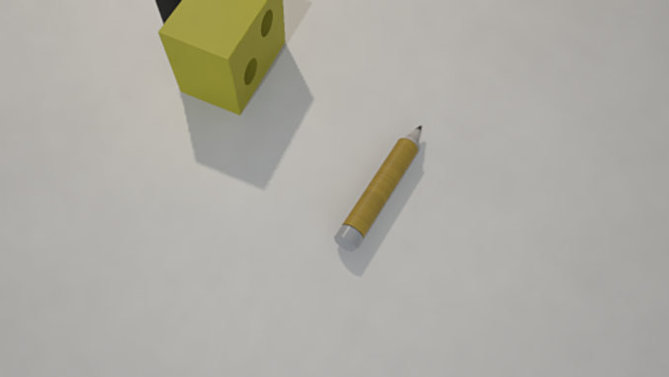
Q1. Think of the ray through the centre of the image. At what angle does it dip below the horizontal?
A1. ~62 deg.

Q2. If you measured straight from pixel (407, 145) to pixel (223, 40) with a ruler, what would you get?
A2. ~4.8 inches.

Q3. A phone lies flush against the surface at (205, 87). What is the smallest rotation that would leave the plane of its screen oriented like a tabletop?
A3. ~90 deg.

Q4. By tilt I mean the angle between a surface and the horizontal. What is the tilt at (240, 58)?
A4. ~90 deg.

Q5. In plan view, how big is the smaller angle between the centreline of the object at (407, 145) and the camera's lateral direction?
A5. ~59 deg.

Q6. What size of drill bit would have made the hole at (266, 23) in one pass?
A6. ~0.7 inches.

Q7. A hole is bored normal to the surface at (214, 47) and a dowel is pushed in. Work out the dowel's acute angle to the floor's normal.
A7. ~1 deg.

